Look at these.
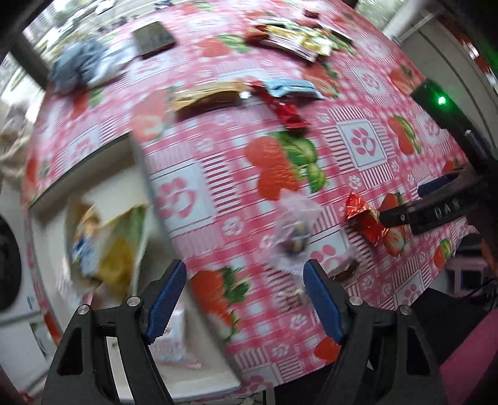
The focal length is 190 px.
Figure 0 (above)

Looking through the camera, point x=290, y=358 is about 18 cm away.
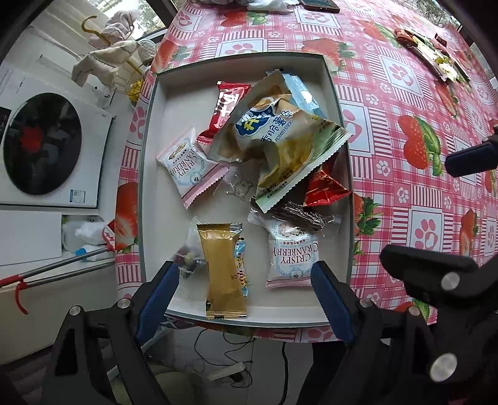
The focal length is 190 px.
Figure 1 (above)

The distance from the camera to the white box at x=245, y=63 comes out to 19 cm.
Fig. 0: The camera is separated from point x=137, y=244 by 16 cm.
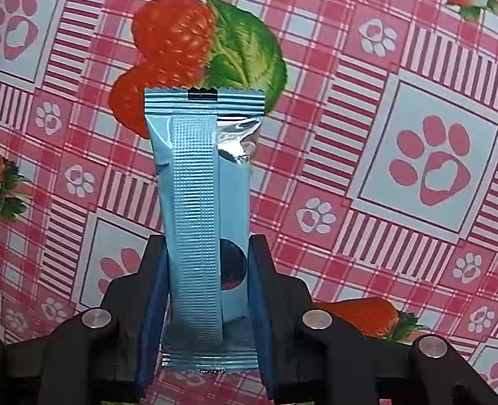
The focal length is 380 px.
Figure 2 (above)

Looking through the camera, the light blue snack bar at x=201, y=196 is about 11 cm away.
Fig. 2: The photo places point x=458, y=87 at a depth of 17 cm.
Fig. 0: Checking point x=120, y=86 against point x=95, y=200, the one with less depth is point x=95, y=200.
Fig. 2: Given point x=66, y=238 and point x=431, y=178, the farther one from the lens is point x=66, y=238.
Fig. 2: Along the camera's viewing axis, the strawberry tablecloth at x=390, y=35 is 17 cm out.
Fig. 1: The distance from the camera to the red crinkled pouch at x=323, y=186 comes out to 16 cm.
